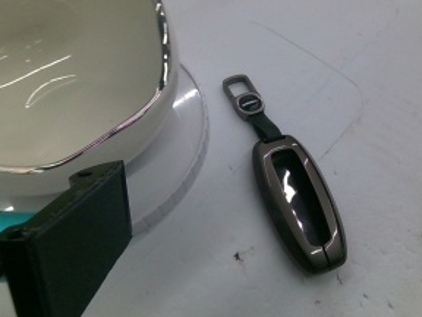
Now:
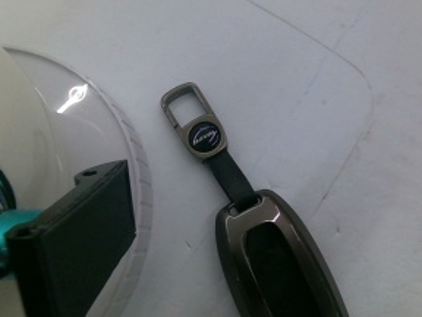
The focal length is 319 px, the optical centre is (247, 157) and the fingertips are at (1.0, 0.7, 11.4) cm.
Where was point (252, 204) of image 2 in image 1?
[279, 139]
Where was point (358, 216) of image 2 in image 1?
[349, 166]
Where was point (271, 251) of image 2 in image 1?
[290, 167]
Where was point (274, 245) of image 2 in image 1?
[293, 165]
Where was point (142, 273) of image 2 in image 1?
[196, 180]
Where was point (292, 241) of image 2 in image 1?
[305, 162]
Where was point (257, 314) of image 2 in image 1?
[280, 204]
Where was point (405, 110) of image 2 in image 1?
[384, 110]
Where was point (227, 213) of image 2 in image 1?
[261, 142]
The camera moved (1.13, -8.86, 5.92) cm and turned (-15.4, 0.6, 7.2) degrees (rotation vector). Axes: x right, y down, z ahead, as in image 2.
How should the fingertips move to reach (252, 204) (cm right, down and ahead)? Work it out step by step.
Same point in image 1: (279, 139)
Lens distortion: small
Corrected for the turn = (279, 139) rotated by (15.4, -0.6, -7.2) degrees = (269, 46)
Shift in y = 46 - 204 = -158 px
Pixels from centre = 46 - 157 = -111 px
Depth = (focal length * move down - pixels from centre * move ahead) / shift = (319 * (-8.86) - (-111) * 5.92) / (-158) = (-2826.34 - (-657.12)) / (-158) = -2169.22 / (-158) = 13.7 cm
Right of the camera = (x - centre x) * depth / focal length = (252 - 247) * 13.7 / 319 = 0.2 cm
Down from the camera = (y - centre y) * depth / focal length = (204 - 157) * 13.7 / 319 = 2.0 cm
From the fingertips = (right, down, depth) - fingertips = (0.2, 2.0, 13.7) - (1.0, 0.7, 11.4) = (-0.8, 1.3, 2.3) cm
Between the fingers? no
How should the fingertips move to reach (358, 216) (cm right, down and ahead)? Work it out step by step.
Same point in image 1: (349, 166)
Lens distortion: small
Corrected for the turn = (349, 166) rotated by (15.4, -0.6, -7.2) degrees = (344, 66)
Shift in y = 66 - 216 = -150 px
Pixels from centre = 66 - 157 = -91 px
Depth = (focal length * move down - pixels from centre * move ahead) / shift = (319 * (-8.86) - (-91) * 5.92) / (-150) = (-2826.34 - (-538.72)) / (-150) = -2287.62 / (-150) = 15.3 cm
Right of the camera = (x - centre x) * depth / focal length = (358 - 247) * 15.3 / 319 = 5.3 cm
Down from the camera = (y - centre y) * depth / focal length = (216 - 157) * 15.3 / 319 = 2.8 cm
From the fingertips = (right, down, depth) - fingertips = (5.3, 2.8, 15.3) - (1.0, 0.7, 11.4) = (4.3, 2.1, 3.9) cm
Between the fingers? no
